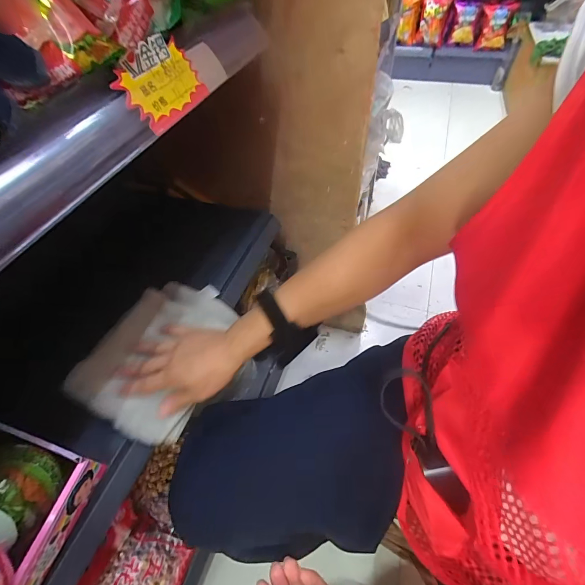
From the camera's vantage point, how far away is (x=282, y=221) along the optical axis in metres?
0.701

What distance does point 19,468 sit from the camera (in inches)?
11.36

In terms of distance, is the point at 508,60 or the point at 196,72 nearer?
the point at 196,72

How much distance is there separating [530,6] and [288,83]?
7.932 ft

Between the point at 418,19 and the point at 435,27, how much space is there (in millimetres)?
141

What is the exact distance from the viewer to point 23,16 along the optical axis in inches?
7.87

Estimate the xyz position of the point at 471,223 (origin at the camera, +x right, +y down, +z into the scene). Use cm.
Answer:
(12.2, -4.7, 21.8)

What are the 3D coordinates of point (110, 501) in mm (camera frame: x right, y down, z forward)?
(-203, 232, 354)

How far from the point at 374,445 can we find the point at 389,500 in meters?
0.059

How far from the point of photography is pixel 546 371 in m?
0.178

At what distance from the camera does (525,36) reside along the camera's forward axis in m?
2.006

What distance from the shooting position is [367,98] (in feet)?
1.556

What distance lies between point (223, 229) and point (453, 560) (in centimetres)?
57.1

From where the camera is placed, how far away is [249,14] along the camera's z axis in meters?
0.374

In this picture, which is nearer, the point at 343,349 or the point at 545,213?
the point at 545,213

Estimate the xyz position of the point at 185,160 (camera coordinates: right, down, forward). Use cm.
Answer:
(-19.6, -24.3, 58.7)

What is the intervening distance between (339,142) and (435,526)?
529 mm

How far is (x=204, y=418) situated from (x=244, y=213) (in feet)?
1.302

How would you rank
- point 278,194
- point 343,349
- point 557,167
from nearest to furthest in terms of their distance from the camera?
point 557,167 → point 278,194 → point 343,349

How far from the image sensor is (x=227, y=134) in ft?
1.805

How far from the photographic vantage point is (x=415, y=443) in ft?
0.956

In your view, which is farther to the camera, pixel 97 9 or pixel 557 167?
pixel 97 9

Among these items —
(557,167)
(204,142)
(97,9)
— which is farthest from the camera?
(204,142)
